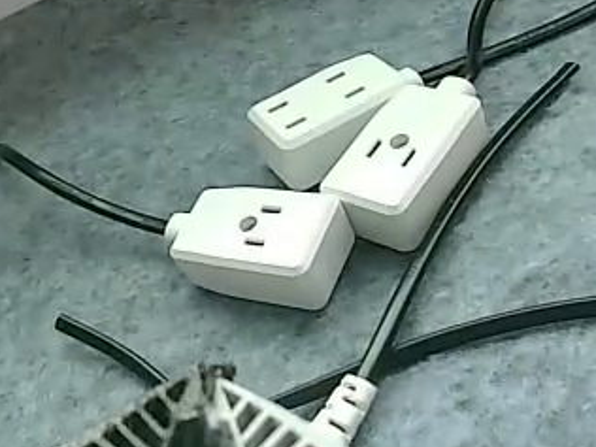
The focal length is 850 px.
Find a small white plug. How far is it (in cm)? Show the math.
Location: (404, 165)
Edges: (356, 233), (460, 80)
Size in pixels = √((460 − 356)² + (233 − 80)²) = 185 px
Actual size ≈ 5.7 cm
Depth = focal length × actual size / size in pixels = 850 × 5.7 / 185 = 26.2 cm
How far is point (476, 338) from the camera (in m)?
0.217
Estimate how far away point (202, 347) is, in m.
0.249
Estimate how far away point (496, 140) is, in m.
0.254
